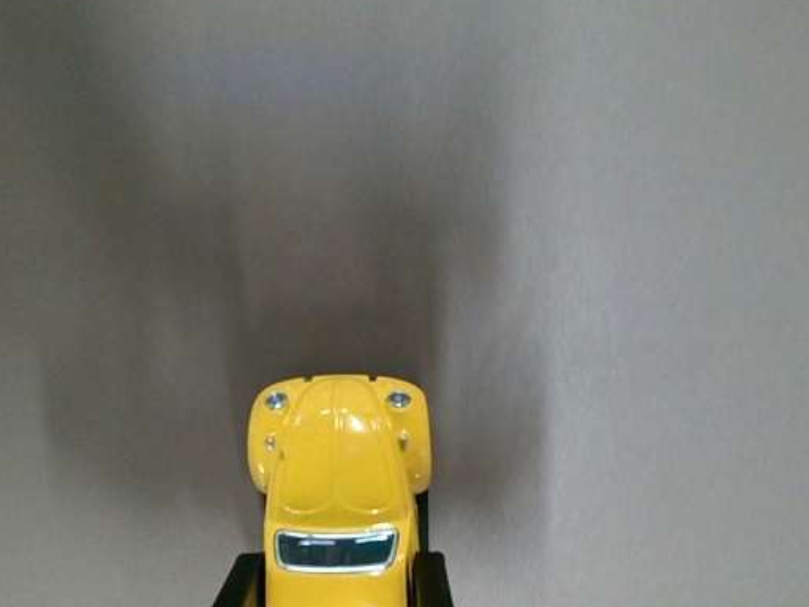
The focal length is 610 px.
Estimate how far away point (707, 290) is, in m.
0.159
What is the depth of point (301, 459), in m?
0.138
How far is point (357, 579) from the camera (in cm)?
13.1
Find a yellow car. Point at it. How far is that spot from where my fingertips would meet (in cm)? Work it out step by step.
Where the fingertips would meet: at (341, 582), depth ≈ 16.4 cm
Yellow car: at (337, 443), depth ≈ 13.9 cm
Forward = object depth − fingertip depth = 13.9 − 16.4 = -2.5 cm
Right of the fingertips ≈ 0.1 cm
Down from the fingertips ≈ -4.1 cm
Total distance = √(forward² + right² + down²) = √((-2.5)² + 0.1² + (-4.1)²) = 4.8 cm
